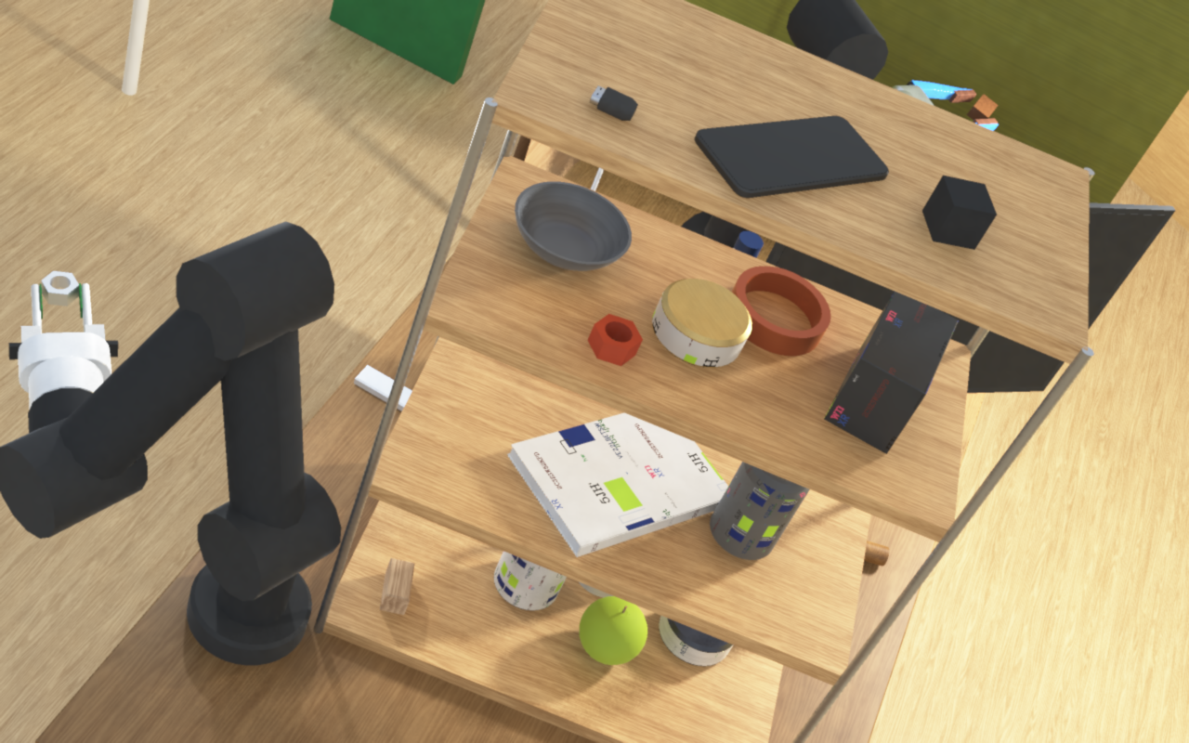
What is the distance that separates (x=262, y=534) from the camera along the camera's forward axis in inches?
59.06

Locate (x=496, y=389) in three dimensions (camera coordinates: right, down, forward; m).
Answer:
(-0.101, 0.019, 1.641)

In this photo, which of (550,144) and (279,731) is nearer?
(550,144)

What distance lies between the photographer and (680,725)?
1.702 m

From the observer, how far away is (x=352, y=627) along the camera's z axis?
1.660 metres

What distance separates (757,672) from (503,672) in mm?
297

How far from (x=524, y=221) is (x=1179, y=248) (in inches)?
114.75

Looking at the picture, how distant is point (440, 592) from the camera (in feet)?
5.663

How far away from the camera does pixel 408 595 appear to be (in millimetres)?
1673

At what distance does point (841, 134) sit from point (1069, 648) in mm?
1824

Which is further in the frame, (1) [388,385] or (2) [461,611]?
(1) [388,385]

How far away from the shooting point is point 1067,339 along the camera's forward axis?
48.03 inches

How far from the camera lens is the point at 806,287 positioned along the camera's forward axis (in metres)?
1.503

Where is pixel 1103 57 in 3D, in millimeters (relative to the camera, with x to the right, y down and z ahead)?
(654, -404, 2058)

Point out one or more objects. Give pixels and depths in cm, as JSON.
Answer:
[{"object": "plug", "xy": [614, 103], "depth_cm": 122.9}]

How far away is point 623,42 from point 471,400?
1.480 feet

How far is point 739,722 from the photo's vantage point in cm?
172.9

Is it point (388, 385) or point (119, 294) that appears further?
point (119, 294)
